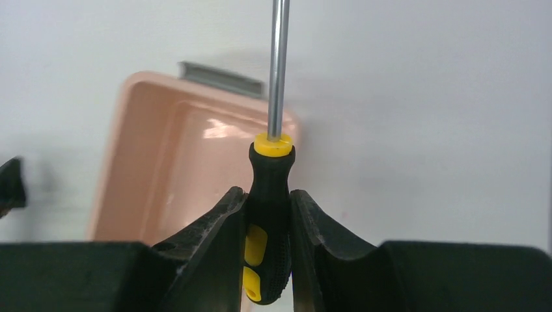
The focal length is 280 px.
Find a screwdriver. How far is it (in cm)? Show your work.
Location: (267, 269)
Edge pixels: (249, 151), (294, 153)
Apparent size = sqrt((294 - 249)^2 + (153 - 151)^2) = 45 px
Real size ≈ 2.0 cm
Depth = focal length * real size / apparent size = 280 * 2.0 / 45 = 12.4 cm
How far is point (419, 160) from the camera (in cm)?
43.0
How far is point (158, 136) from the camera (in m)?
0.406
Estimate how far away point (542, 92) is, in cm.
40.7
